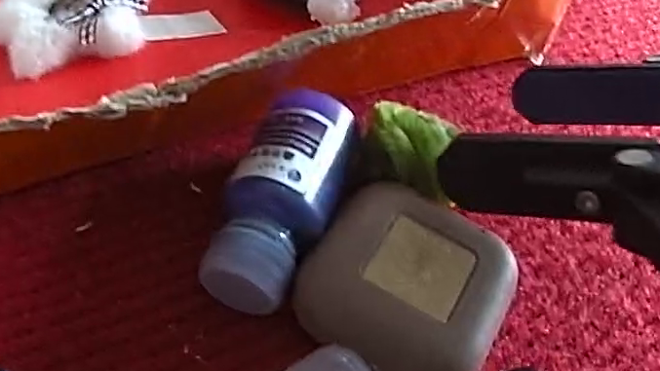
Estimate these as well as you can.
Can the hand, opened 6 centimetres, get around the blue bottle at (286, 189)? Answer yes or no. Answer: yes
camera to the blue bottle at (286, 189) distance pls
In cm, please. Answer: around 13.9 centimetres
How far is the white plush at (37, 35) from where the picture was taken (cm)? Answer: around 18.1 centimetres
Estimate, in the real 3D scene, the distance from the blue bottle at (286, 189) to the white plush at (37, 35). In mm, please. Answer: around 103 millimetres
